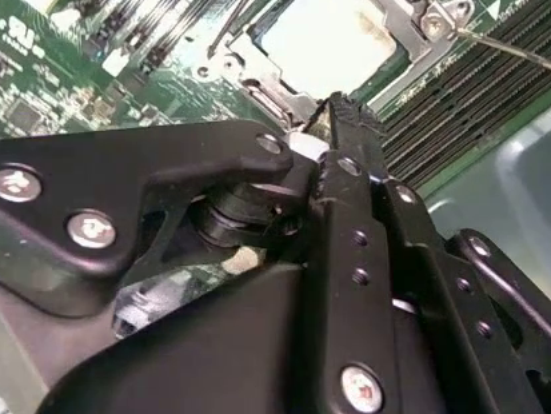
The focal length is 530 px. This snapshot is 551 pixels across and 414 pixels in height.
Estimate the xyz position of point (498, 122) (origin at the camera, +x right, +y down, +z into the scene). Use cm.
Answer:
(9.9, -3.7, 22.7)

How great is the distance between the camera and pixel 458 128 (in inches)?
9.06

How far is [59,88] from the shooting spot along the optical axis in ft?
0.762

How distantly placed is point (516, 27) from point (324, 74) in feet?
0.259

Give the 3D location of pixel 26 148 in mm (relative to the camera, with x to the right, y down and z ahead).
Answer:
(-35, -8, 77)

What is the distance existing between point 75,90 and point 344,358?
0.668ft

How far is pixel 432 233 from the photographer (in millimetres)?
114

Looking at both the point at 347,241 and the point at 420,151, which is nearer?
the point at 347,241

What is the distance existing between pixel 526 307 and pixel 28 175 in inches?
3.60

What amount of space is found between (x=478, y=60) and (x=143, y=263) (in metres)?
0.172

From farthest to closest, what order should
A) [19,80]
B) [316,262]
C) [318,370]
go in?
1. [19,80]
2. [316,262]
3. [318,370]

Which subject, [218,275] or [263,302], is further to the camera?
[218,275]

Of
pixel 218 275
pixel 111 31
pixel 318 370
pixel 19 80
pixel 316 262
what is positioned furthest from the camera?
pixel 218 275

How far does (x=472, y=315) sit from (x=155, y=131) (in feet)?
0.207

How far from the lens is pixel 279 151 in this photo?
4.57 inches

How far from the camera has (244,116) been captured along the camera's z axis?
235 mm

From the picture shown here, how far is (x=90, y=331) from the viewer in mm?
71

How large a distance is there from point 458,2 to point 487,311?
151 mm

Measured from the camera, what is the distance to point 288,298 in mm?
82

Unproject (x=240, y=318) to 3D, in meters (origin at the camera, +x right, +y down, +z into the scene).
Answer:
(-0.005, 0.015, 0.075)

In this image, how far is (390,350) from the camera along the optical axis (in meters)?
0.072

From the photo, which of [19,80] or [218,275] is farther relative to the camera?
[218,275]

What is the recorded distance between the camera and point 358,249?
3.51 inches
